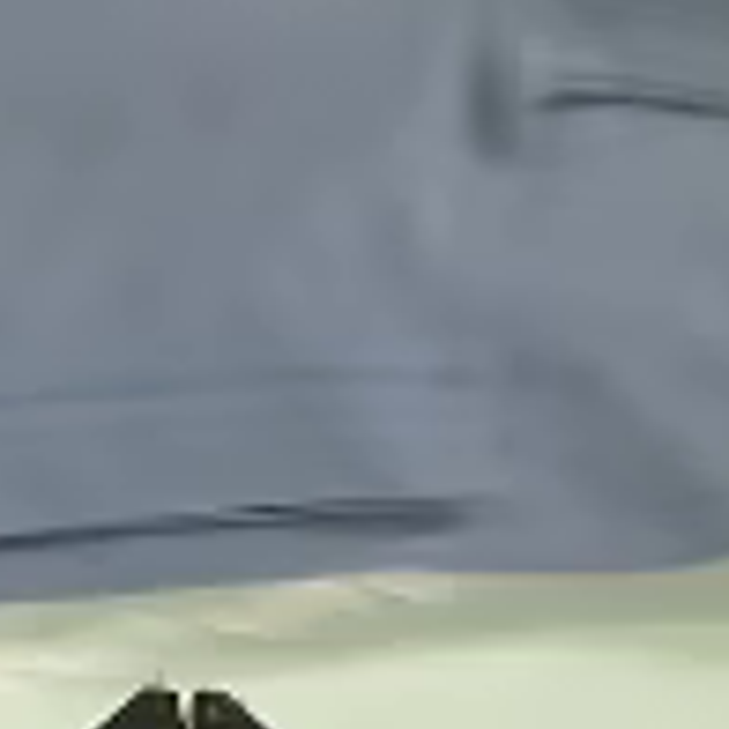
Say whether pixel (x=55, y=390) sits closer to the lens than pixel (x=636, y=159) does. (Y/N) -> Y
Give me the range from the camera to pixel (x=420, y=152). -> 33.5 centimetres
Estimate the camera's range to pixel (x=680, y=524). -> 36.0 centimetres
I need to know if pixel (x=717, y=479) is closer than 27 centimetres to the camera. (Y/N) -> N
Please tell me the depth of pixel (x=353, y=40) as seen from the camera. -> 33.0 centimetres
What distance separates pixel (x=345, y=197) from the camera? -> 32.7 centimetres
I'd like to know the distance between pixel (x=353, y=40) and pixel (x=55, y=390). -> 8.6 centimetres
